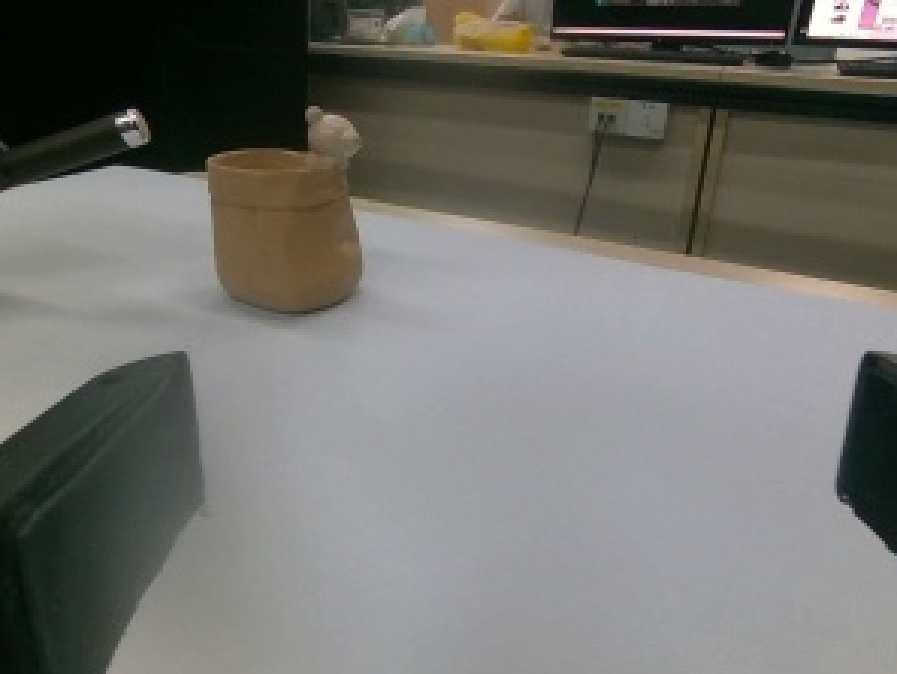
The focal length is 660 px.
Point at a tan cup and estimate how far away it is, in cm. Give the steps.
Location: (288, 243)
Opposite edges: (216, 235), (355, 223)
Span in pixels = √((355 - 216)² + (235 - 223)²) = 140 px
Actual span ≈ 7.5 cm
Distance = focal length × actual span / span in pixels = 660 × 7.5 / 140 = 35.4 cm
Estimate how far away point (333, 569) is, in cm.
19.9
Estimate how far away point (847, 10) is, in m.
1.467
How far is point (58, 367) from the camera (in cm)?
30.5
